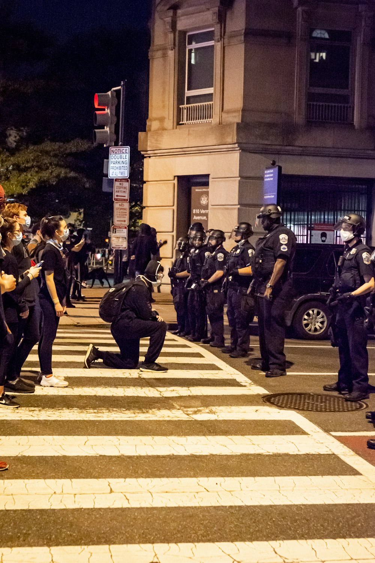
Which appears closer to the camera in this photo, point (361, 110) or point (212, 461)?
point (212, 461)

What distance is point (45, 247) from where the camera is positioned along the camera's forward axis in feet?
28.6

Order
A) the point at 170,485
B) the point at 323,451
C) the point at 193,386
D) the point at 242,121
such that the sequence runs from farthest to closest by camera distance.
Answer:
the point at 242,121
the point at 193,386
the point at 323,451
the point at 170,485

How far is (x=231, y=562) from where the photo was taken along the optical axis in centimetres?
412

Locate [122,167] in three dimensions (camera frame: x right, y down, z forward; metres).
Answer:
(-1.30, -2.27, 15.60)

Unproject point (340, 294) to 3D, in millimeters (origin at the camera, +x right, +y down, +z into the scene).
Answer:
(1721, 141, 8828)

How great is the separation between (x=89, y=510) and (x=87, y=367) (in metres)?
5.19

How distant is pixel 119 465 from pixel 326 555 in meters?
2.03

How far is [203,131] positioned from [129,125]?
15.9 m

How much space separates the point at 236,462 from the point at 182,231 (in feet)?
56.8

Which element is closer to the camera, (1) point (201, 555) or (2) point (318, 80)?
(1) point (201, 555)

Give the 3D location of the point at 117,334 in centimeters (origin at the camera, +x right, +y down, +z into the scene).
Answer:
(-88, 66, 982)

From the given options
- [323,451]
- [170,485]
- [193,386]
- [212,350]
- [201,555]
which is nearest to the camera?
[201,555]

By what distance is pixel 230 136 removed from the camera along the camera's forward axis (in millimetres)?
21125

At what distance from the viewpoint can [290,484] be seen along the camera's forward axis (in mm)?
5500

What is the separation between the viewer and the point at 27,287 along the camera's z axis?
8.22 metres

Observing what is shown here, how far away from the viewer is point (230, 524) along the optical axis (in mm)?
4660

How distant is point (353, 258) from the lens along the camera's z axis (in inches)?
344

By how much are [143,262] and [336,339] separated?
9330mm

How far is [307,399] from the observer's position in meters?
8.52

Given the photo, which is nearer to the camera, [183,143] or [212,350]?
[212,350]

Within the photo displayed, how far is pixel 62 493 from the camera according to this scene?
5152 mm

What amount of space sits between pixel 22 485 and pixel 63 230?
3986mm
